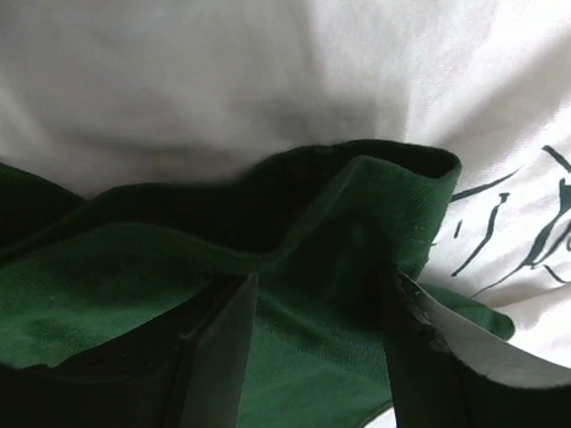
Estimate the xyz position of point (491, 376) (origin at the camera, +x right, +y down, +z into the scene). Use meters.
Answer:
(0.027, 0.021, 0.061)

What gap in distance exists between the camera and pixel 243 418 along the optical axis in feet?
0.691

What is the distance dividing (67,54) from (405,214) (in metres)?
0.088

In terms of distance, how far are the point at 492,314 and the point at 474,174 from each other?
3.17 inches

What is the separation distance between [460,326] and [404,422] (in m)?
0.028

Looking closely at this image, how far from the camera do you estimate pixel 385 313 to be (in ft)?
0.434

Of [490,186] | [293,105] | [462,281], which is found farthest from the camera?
[462,281]

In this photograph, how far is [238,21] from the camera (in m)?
0.095

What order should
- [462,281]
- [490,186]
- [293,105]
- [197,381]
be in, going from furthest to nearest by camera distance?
[462,281] → [490,186] → [293,105] → [197,381]

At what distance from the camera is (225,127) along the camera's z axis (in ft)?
0.352

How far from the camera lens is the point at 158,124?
10.4 centimetres

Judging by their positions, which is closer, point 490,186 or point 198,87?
point 198,87

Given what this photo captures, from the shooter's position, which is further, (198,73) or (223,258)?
(223,258)

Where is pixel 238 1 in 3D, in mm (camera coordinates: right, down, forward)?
(-9, -41, 94)

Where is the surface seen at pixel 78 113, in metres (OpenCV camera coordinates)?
(-0.042, -0.021, 0.101)

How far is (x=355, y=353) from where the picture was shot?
16.9cm

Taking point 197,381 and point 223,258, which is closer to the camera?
point 197,381

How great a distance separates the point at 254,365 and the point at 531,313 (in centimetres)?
12.3

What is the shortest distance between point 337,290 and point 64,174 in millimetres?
83

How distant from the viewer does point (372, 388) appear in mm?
219

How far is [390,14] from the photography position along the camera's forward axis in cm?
9.8

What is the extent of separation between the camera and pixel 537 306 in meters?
0.202

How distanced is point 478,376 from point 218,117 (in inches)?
2.87
